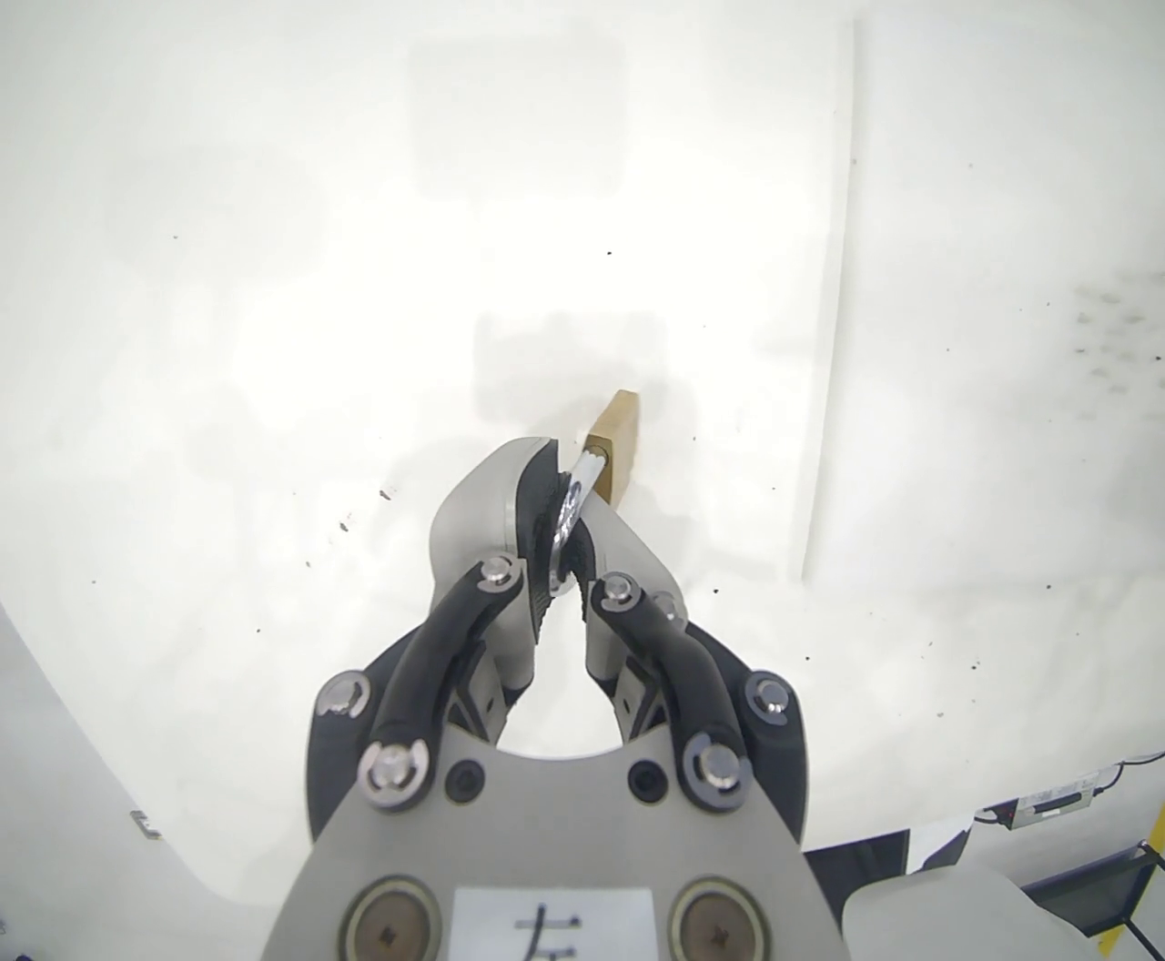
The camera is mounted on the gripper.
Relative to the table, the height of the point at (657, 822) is 122 mm.
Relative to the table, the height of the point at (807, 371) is 0 mm.
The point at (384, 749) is 117 mm above the table.
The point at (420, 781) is 121 mm above the table.
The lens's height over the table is 162 mm.
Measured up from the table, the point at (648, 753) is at 114 mm.
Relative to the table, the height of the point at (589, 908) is 131 mm.
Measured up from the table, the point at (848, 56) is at 0 mm.
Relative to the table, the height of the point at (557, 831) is 124 mm.
